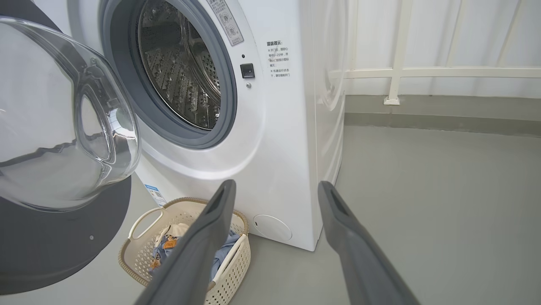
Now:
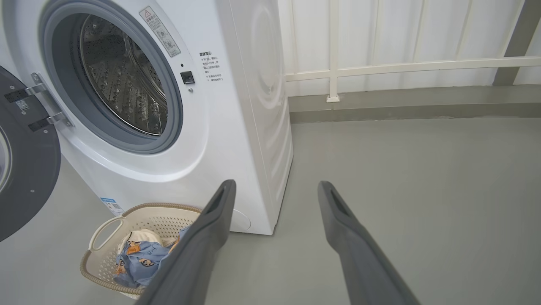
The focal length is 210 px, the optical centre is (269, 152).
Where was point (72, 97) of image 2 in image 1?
[127, 84]
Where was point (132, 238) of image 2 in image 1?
[170, 231]
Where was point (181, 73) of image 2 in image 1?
[241, 66]
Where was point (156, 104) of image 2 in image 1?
[205, 95]
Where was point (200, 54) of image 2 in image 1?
[267, 43]
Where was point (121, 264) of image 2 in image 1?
[157, 258]
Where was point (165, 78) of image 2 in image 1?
[222, 70]
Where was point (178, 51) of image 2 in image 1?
[241, 40]
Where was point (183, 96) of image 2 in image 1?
[239, 91]
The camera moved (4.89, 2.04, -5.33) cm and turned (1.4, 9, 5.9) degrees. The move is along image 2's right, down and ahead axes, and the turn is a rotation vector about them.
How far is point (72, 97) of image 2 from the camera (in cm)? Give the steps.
Match in image 1: (127, 84)
Lens distortion: too large to triangulate
Depth ≈ 47.3 cm
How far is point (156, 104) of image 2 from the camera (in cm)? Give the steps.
Match in image 1: (205, 95)
Lens distortion: small
Corrected for the turn = (205, 95) rotated by (-1.4, -9, -5.9) degrees = (162, 106)
Parallax in x = 162 − 156 = 6 px, too small to triangulate
Depth ≈ 61.4 cm
